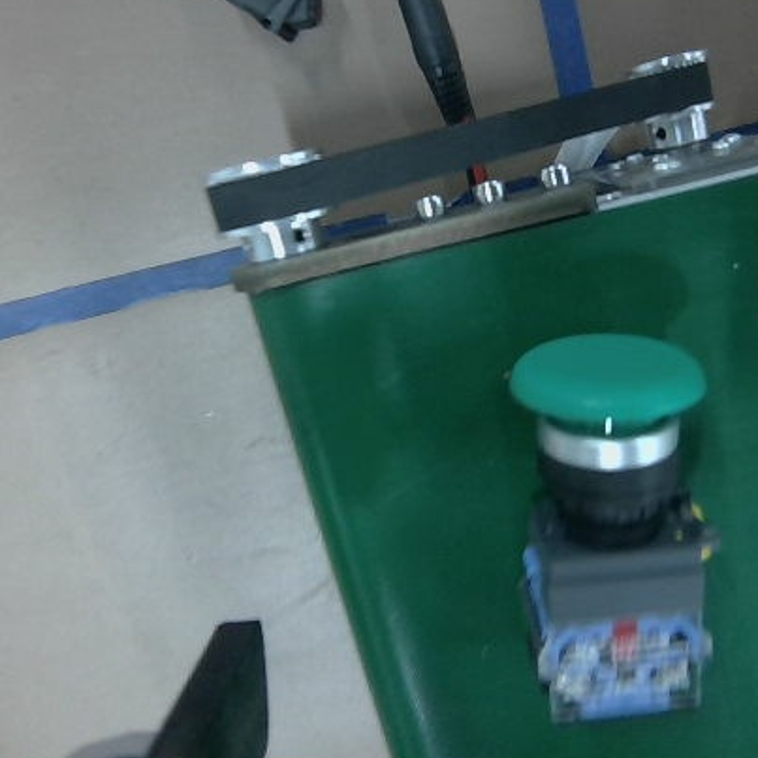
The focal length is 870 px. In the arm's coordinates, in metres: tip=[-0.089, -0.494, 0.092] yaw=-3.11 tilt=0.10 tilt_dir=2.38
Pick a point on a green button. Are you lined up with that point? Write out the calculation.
Green button: pixel (591, 380)
Going straight down, the gripper lands at: (497, 535)
Offset right in the picture ≈ 0.018 m
Offset up in the picture ≈ 0.040 m
Picture right, in the arm's axes = (cos(yaw), sin(yaw)) = (cos(-3.11), sin(-3.11)) = (-1.000, -0.032)
Picture up, in the arm's axes = (-sin(yaw), cos(yaw)) = (0.032, -1.000)
Move = offset right · picture right + offset up · picture up = 0.018 · (-1.000, -0.032) + 0.040 · (0.032, -1.000) = (-0.017, -0.041) m
Goal = tip + move = (-0.089, -0.494) + (-0.017, -0.041) = (-0.106, -0.535) m
Length of the move = √((-0.017)² + (-0.041)²) = 0.044 m
Lined up (within 0.02 m)? 0.044 ≥ 0.02, so no
